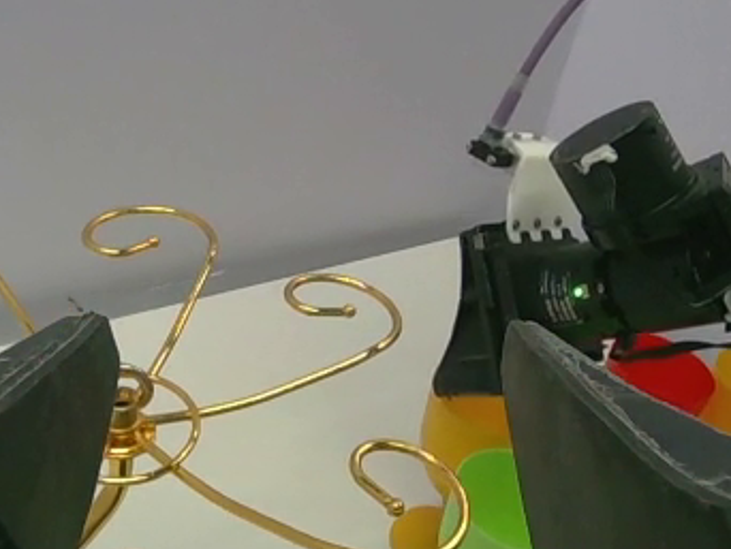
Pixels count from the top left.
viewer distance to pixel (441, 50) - 37.2 inches.
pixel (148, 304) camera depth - 35.3 inches.
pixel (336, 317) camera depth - 35.9 inches.
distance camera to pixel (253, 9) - 30.4 inches.
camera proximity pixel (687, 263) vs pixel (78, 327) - Pixel (78, 327).
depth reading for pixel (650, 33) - 38.7 inches.
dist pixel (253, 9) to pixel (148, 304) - 13.1 inches.
